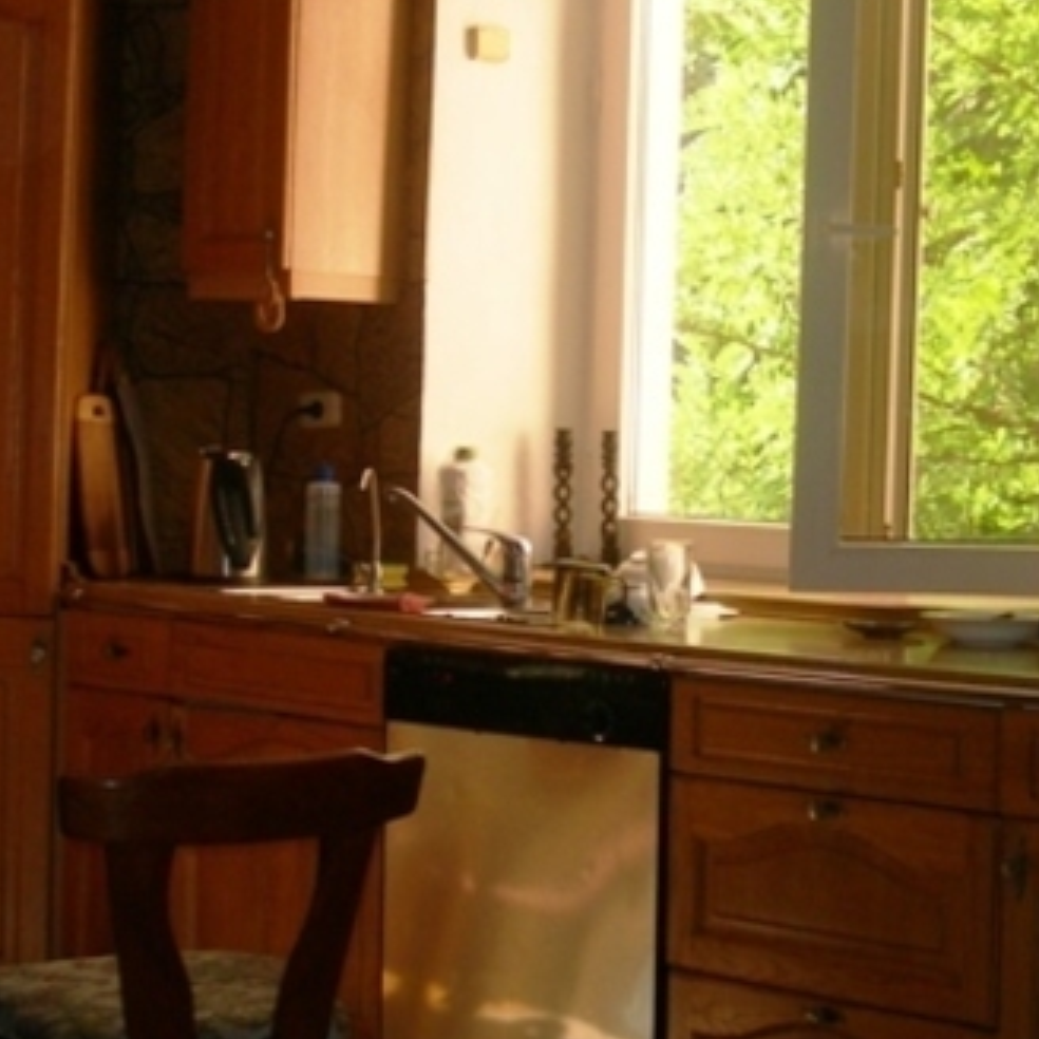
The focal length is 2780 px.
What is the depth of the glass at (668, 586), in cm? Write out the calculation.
Opposite edges: (671, 539), (671, 635)
Actual size ~ 15.0 cm
Apparent size = 635 - 539 = 96 px
Depth = focal length * actual size / apparent size = 2780 * 15.0 / 96 = 434.4 cm
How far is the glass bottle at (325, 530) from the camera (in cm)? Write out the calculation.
Opposite edges: (323, 463), (322, 583)
Actual size ~ 23.3 cm
Apparent size = sqrt((323 - 322)**2 + (583 - 463)**2) = 120 px
Depth = focal length * actual size / apparent size = 2780 * 23.3 / 120 = 539.8 cm
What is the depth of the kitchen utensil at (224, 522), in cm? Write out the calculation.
Opposite edges: (233, 448), (226, 582)
Actual size ~ 26.4 cm
Apparent size = sqrt((233 - 226)**2 + (582 - 448)**2) = 134 px
Depth = focal length * actual size / apparent size = 2780 * 26.4 / 134 = 547.7 cm
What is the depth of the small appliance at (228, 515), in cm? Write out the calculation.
Opposite edges: (233, 448), (226, 582)
Actual size ~ 26.4 cm
Apparent size = sqrt((233 - 226)**2 + (582 - 448)**2) = 134 px
Depth = focal length * actual size / apparent size = 2780 * 26.4 / 134 = 547.7 cm
